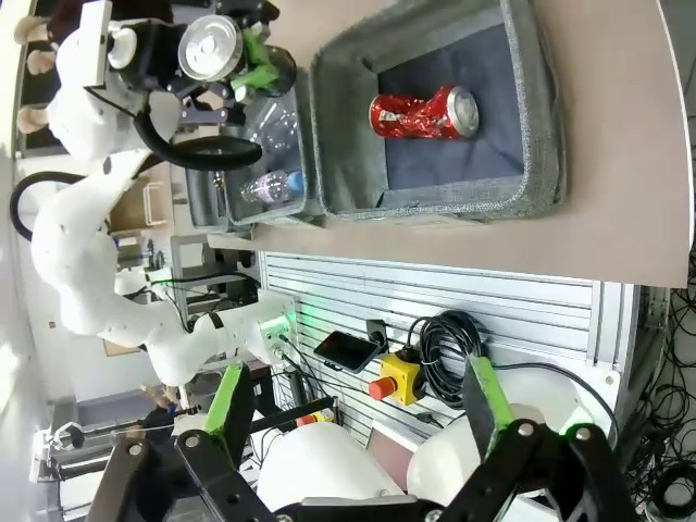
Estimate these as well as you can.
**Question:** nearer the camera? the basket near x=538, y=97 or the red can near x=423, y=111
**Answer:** basket

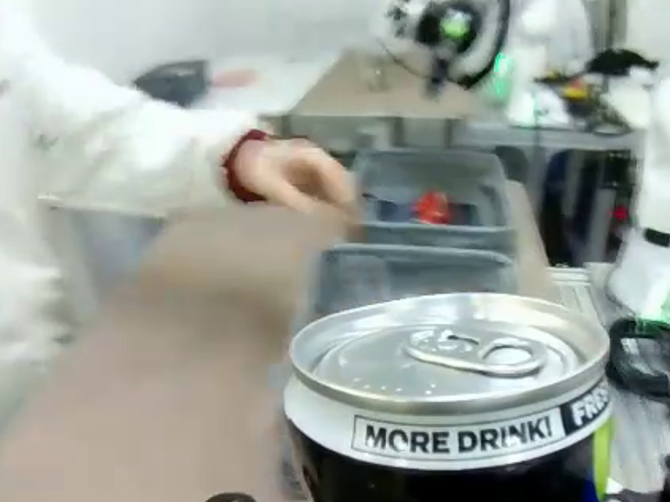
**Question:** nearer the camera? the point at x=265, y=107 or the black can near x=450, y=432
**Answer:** black can near x=450, y=432

